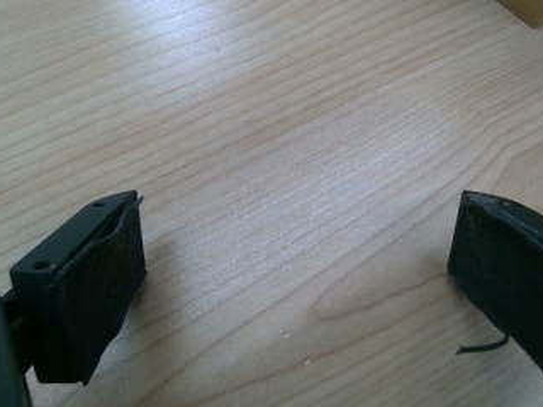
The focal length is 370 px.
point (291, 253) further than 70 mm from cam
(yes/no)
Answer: Yes.
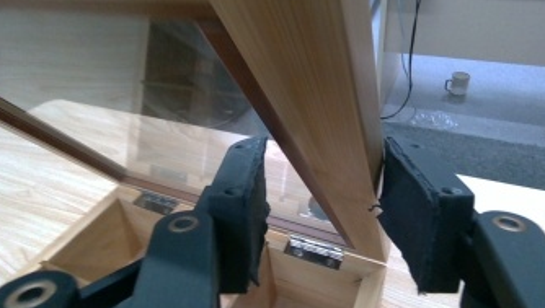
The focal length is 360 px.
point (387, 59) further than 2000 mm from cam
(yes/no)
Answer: No.
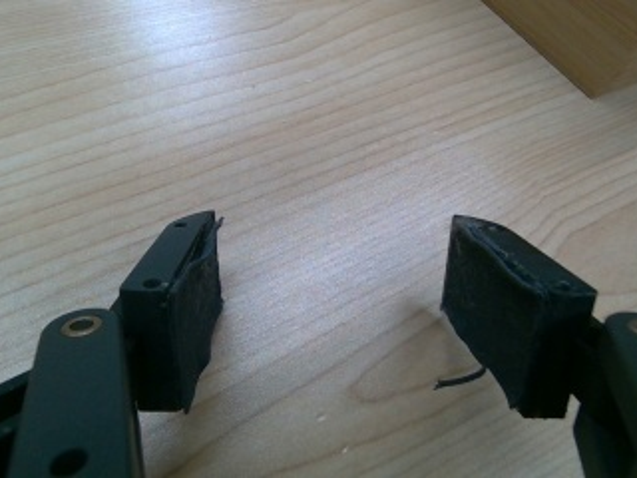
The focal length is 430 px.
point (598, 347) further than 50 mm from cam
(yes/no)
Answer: Yes.
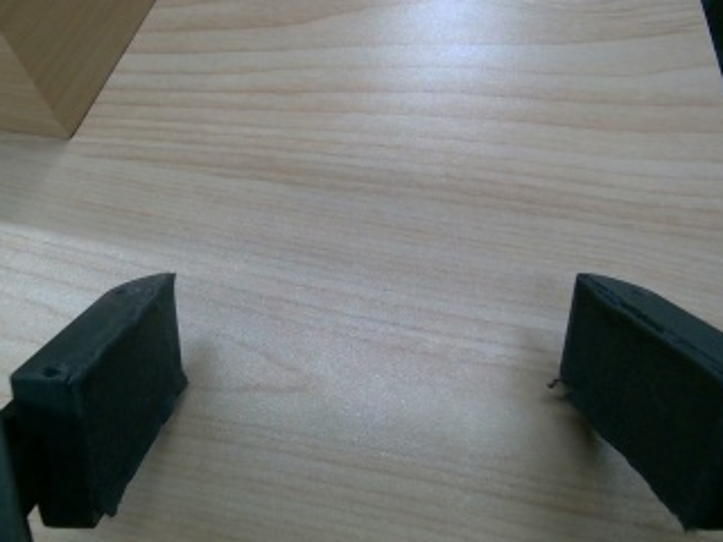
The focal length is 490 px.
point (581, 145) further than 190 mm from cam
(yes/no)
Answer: No.
